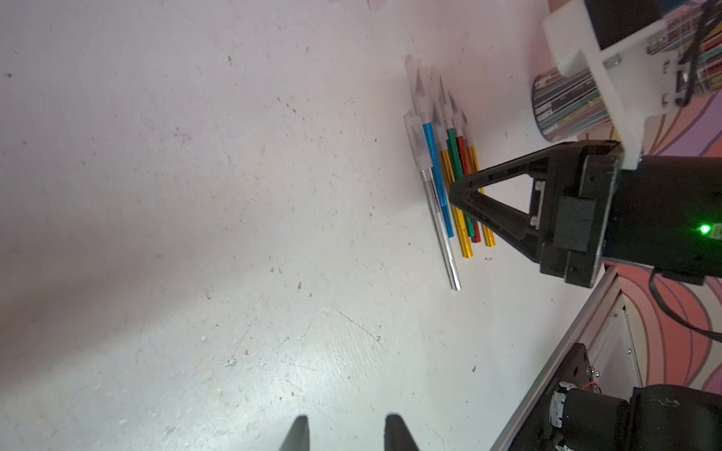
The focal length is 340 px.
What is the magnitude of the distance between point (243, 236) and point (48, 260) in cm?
8.2

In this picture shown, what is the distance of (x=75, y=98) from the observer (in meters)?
0.14

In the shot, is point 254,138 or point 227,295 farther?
point 254,138

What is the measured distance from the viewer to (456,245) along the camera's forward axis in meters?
0.31

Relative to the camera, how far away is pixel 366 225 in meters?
0.24

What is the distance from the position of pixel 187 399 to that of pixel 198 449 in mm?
25

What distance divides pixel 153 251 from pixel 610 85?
0.806 feet

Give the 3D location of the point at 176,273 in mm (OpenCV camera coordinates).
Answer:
(-91, 22, 160)

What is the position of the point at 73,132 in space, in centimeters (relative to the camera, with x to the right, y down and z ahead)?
(-12.4, -3.7, 14.2)

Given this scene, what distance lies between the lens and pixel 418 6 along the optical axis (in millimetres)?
308

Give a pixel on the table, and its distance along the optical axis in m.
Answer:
(126, 211), 0.150 m

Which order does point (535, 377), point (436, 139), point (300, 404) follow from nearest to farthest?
point (300, 404) < point (436, 139) < point (535, 377)

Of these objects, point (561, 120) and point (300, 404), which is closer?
point (300, 404)

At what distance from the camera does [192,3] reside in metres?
0.18

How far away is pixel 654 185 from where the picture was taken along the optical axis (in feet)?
0.60

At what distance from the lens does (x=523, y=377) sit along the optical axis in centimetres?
35.8

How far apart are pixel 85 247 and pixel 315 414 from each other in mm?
147

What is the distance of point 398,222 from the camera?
10.34 inches
